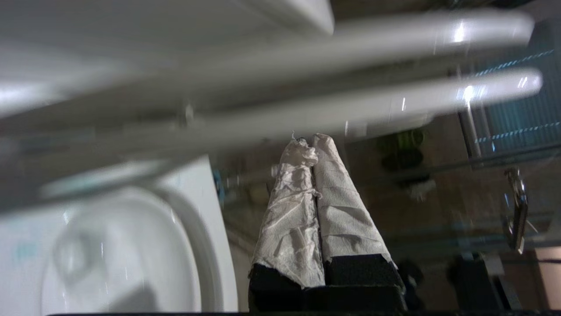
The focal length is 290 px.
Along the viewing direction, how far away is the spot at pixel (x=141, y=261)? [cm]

It's about 57.6 cm away.

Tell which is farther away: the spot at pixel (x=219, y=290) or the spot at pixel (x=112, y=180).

The spot at pixel (x=219, y=290), I'd say.

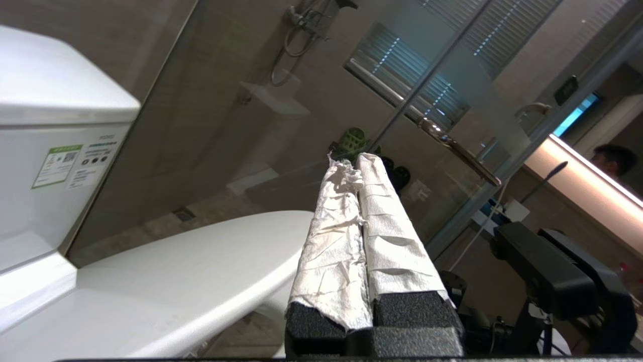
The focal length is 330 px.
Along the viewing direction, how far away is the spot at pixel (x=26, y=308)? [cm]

It's about 46.1 cm away.

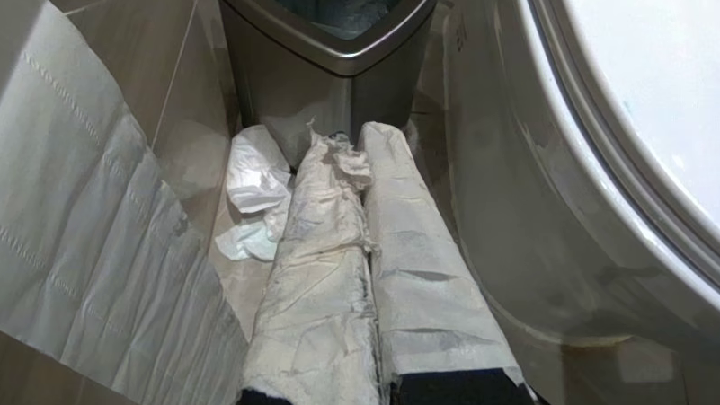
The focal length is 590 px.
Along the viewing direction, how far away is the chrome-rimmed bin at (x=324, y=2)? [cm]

It's about 73.5 cm away.

